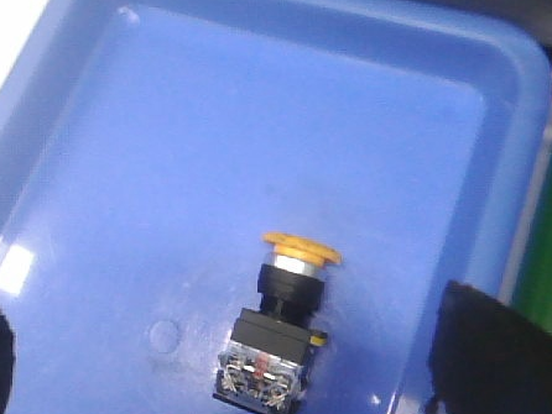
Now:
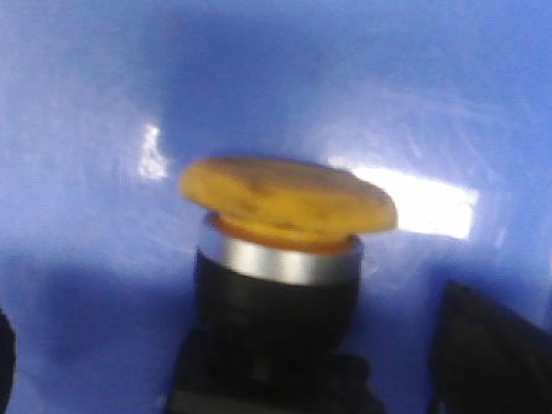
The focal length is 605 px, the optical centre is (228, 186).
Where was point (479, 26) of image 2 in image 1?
[384, 209]
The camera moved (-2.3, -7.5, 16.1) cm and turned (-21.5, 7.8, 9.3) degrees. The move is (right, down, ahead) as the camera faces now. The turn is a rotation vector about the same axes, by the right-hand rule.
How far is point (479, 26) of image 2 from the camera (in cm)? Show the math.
In image 1: (384, 209)
Lens distortion: small
Without the rotation = (384, 209) rotated by (21.5, -7.8, -9.3) degrees = (288, -44)
Parallax in x = 288 - 479 = -191 px
Pixels from centre = 288 - 228 = 60 px
Depth = (focal length × move right - pixels from centre × move ahead) / parallax = (605 × (-2.3) - 60 × 16.1) / (-191) = (-1391.5 - 966) / (-191) = -2357.5 / (-191) = 12.3 cm
